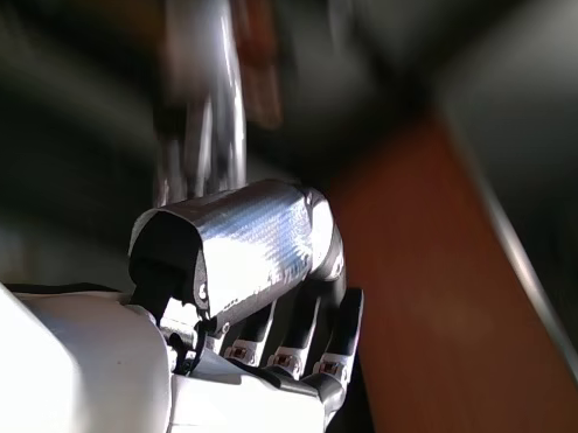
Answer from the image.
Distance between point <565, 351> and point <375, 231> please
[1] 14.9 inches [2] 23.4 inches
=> 1
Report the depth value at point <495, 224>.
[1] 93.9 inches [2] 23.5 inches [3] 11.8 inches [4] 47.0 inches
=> 2
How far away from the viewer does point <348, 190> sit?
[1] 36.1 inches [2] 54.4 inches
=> 1
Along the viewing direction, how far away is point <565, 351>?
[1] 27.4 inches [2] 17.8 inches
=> 2
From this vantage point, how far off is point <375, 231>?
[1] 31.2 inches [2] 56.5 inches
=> 1
